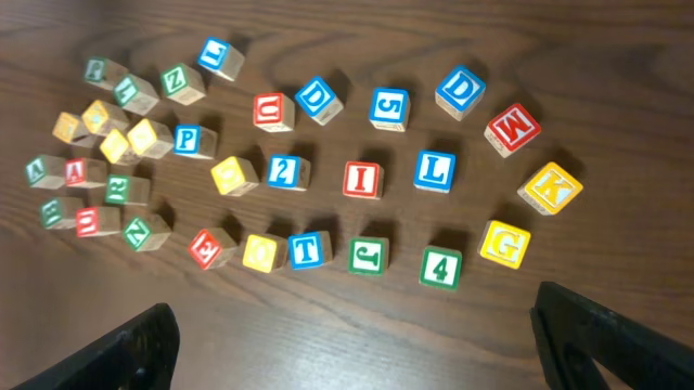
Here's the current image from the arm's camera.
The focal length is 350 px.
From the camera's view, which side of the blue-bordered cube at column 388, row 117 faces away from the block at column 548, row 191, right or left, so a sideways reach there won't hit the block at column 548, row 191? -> Left
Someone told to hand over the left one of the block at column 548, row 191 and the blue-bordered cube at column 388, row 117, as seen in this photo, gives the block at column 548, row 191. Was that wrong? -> Yes
